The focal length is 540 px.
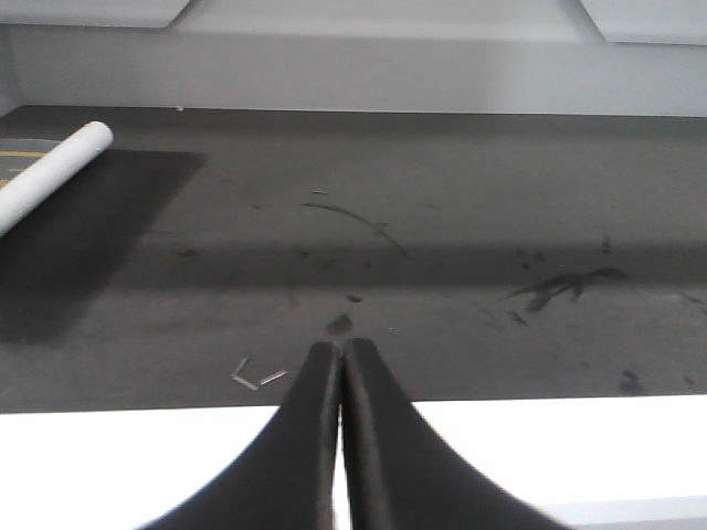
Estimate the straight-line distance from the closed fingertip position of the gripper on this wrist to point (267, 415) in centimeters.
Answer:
19.3

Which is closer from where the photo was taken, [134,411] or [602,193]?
[134,411]

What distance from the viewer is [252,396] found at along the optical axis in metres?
0.340

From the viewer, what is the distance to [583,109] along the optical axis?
1017 millimetres

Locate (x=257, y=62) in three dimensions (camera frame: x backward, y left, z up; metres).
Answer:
(-0.935, 0.142, 0.306)

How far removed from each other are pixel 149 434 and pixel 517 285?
317mm

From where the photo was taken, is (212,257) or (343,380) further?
(212,257)

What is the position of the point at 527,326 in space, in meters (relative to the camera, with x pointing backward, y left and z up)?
(-0.415, -0.141, -0.064)

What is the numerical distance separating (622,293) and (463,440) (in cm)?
25.4

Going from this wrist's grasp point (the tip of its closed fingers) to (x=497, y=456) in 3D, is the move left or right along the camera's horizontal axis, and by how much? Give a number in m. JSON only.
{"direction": "right", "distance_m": 0.080}

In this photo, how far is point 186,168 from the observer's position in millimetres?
697

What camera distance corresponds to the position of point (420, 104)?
99.0 cm

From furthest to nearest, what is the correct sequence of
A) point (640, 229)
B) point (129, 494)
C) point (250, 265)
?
1. point (640, 229)
2. point (250, 265)
3. point (129, 494)

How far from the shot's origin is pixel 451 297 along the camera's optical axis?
44.7 cm

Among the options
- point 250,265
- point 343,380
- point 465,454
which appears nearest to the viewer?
point 343,380

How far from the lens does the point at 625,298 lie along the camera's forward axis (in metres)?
0.456

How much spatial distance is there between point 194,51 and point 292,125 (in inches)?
8.36

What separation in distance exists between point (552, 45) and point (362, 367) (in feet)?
3.267

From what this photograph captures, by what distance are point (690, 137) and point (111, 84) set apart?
3.199 feet

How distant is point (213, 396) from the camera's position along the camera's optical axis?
339 millimetres

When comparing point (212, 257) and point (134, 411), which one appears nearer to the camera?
point (134, 411)

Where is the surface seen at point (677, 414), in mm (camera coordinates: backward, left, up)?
(-312, -191, -98)

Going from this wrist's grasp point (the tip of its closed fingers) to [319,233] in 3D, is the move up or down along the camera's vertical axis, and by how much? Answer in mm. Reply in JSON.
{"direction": "up", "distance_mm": 38}

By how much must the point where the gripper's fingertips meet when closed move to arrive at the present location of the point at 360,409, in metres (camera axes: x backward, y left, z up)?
(0.032, -0.003, 0.003)

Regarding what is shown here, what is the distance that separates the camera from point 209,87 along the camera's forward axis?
94.9cm

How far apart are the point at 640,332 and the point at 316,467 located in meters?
0.412

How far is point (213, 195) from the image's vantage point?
2.038 ft
